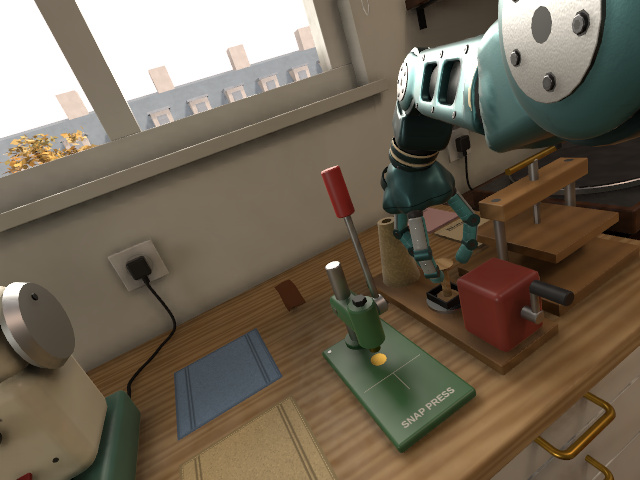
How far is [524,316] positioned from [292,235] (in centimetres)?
54.4

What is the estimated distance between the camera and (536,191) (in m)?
0.46

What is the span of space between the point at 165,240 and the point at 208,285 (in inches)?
5.42

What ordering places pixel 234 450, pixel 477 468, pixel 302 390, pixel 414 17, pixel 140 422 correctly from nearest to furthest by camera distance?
pixel 477 468, pixel 234 450, pixel 302 390, pixel 140 422, pixel 414 17

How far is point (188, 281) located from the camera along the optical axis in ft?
2.44

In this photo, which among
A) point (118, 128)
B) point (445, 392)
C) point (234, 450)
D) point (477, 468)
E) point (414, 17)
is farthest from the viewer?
point (414, 17)

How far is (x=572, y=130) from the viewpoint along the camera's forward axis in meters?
0.12

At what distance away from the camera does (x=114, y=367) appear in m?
0.68

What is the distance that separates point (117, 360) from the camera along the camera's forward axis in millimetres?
697

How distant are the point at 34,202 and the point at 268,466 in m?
0.57

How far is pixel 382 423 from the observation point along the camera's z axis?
0.37 m

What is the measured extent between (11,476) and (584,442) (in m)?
0.63

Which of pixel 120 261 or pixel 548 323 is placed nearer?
pixel 548 323

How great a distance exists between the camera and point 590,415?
0.48 m

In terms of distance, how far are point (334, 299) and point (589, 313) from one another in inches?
12.87

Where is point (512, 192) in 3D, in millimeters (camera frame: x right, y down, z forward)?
(268, -66, 468)

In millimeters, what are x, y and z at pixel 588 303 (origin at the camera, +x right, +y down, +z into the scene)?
(355, 84, 445)

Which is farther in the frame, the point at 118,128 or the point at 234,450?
the point at 118,128

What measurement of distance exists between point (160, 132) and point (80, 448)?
0.57 m

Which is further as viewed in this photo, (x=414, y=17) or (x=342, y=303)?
(x=414, y=17)

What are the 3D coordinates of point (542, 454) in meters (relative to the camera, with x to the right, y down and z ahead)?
(0.294, 0.283, 0.444)

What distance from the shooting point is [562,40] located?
10.7cm

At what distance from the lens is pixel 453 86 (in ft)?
0.85
